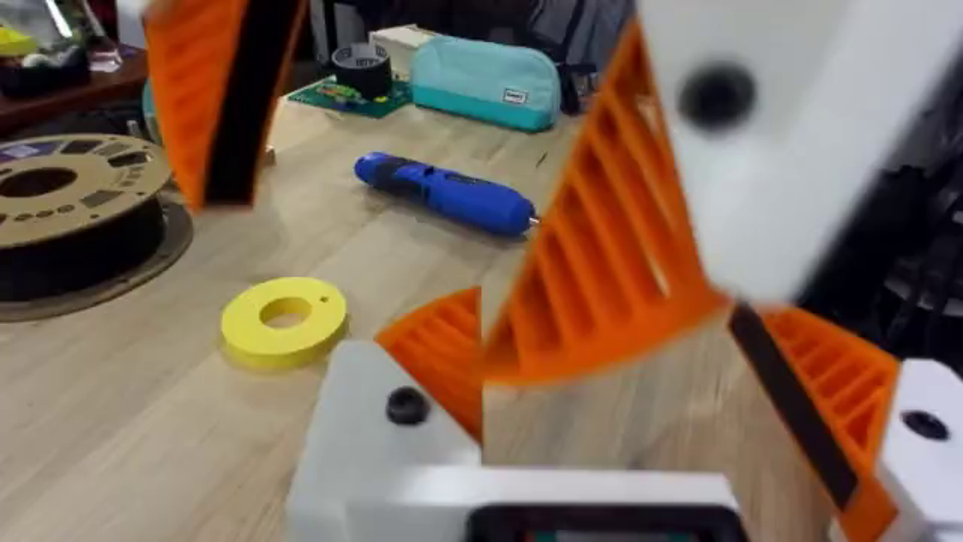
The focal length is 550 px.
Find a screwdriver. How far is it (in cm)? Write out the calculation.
Location: (476, 202)
Edges: (439, 212), (452, 172)
Span in the image = sqrt((452 - 439)**2 + (212 - 172)**2) = 42 px
Physical span ~ 4.2 cm
Distance from the camera = focal length * physical span / span in the image = 550 * 4.2 / 42 = 55.0 cm
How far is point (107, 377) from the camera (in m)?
0.365
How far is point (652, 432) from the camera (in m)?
0.350
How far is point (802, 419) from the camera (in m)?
0.157
